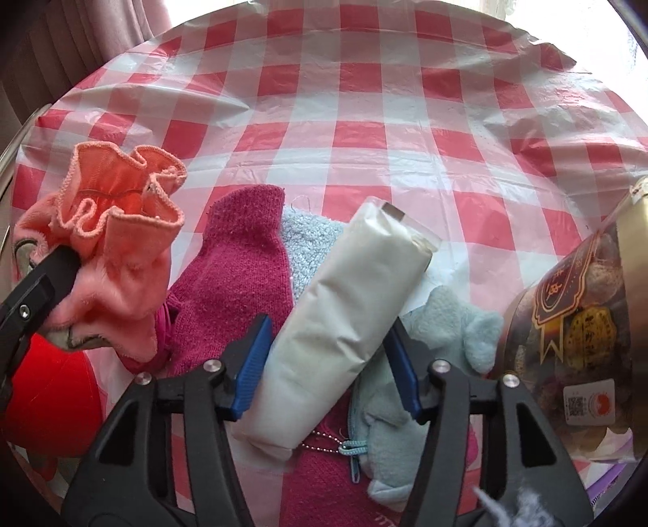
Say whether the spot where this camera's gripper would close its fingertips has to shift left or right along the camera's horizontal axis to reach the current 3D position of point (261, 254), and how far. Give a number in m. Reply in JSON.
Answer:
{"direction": "left", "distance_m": 0.041}

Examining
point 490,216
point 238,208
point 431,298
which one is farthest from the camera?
point 490,216

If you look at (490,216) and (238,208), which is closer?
(238,208)

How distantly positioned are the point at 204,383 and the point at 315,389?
0.046 meters

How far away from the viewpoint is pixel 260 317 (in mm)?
111

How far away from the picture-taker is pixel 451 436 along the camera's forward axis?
1.78 inches

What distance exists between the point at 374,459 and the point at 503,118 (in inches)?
14.71

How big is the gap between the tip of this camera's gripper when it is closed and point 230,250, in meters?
0.078

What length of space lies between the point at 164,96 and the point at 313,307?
347 millimetres

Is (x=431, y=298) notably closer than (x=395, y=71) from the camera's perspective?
Yes

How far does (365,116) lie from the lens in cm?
26.2

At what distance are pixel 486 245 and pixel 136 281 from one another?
0.221m

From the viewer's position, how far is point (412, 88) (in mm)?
264

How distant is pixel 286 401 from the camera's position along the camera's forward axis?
90 millimetres

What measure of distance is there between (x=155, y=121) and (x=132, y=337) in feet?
0.981

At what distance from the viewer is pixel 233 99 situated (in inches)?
11.15

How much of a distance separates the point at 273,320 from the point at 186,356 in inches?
2.53

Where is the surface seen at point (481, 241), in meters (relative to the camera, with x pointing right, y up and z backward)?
(0.122, 0.009, -0.171)

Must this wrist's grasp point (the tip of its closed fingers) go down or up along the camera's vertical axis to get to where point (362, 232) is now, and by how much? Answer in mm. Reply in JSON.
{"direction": "up", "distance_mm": 44}

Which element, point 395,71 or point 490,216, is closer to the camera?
point 490,216

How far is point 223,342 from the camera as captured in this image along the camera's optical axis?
13.2 centimetres

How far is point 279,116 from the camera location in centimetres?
27.6

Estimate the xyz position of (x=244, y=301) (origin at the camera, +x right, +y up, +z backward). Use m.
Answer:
(-0.047, -0.028, -0.134)

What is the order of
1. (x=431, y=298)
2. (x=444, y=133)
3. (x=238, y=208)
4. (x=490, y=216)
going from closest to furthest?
(x=431, y=298)
(x=238, y=208)
(x=490, y=216)
(x=444, y=133)

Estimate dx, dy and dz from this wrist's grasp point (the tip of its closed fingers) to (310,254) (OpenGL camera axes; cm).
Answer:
(-1.1, 3.5, -1.9)

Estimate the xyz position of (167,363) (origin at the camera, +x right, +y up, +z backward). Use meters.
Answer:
(-0.110, -0.077, -0.134)

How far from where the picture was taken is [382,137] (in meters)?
0.244
